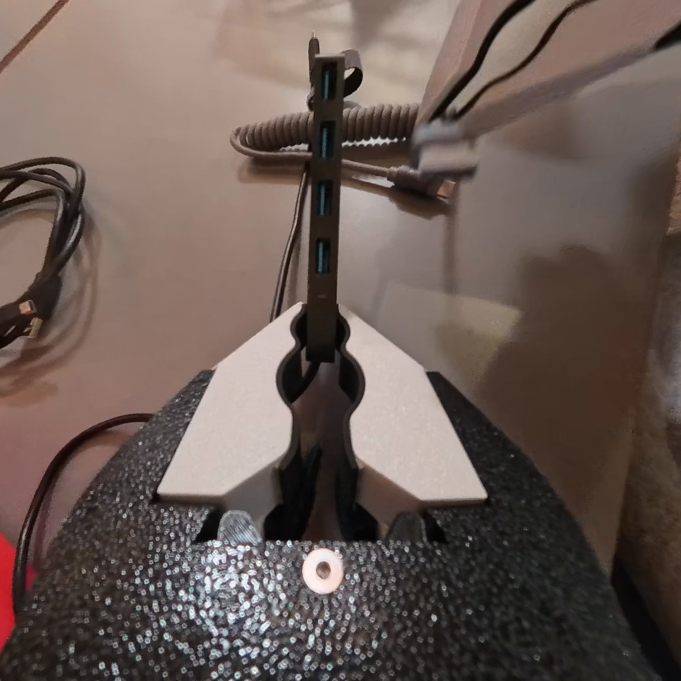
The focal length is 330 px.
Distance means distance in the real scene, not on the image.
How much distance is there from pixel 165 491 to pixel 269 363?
4.3 centimetres

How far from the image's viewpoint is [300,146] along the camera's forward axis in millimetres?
212

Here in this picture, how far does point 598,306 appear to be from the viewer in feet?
0.490

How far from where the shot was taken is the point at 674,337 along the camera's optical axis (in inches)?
9.12

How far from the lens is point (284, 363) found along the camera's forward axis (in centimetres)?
9.7

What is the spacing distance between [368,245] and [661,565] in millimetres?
184

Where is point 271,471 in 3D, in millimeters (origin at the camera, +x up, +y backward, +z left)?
(-27, -67, 15)

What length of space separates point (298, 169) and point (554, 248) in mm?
149

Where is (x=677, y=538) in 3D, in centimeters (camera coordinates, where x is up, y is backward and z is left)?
(-8.1, -14.6, -13.7)

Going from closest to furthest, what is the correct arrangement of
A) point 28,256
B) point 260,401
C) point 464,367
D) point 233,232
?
1. point 260,401
2. point 464,367
3. point 233,232
4. point 28,256

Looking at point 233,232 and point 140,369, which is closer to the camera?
point 140,369

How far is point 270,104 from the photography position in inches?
9.23

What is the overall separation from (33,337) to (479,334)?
0.816ft

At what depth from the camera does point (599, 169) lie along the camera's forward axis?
6.82 inches

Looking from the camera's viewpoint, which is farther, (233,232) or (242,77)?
(242,77)

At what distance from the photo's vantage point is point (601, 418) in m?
0.134

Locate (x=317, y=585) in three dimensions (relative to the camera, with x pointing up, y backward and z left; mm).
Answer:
(-38, -51, 4)

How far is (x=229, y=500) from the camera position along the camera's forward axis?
0.062 metres

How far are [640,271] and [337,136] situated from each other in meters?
0.141

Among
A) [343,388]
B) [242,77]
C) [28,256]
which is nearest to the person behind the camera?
[343,388]

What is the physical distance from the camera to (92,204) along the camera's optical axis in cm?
22.7

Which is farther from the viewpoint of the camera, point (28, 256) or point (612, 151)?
point (28, 256)

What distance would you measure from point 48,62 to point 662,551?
1.943 feet
